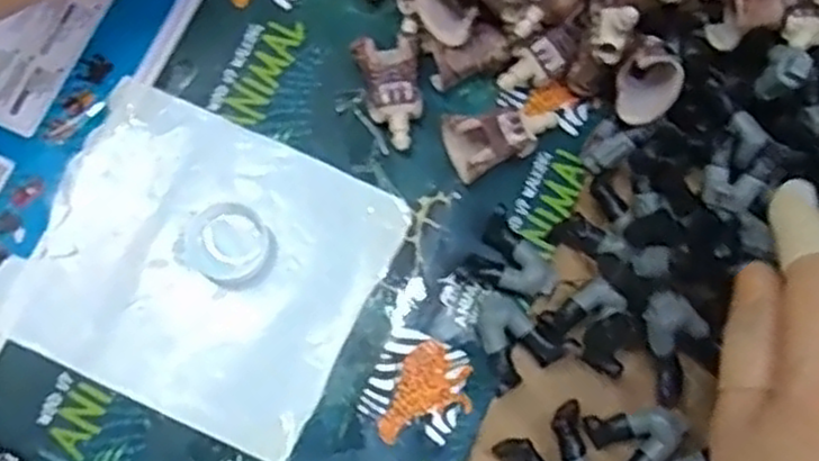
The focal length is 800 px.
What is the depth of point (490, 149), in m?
0.334
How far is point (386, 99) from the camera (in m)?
0.338
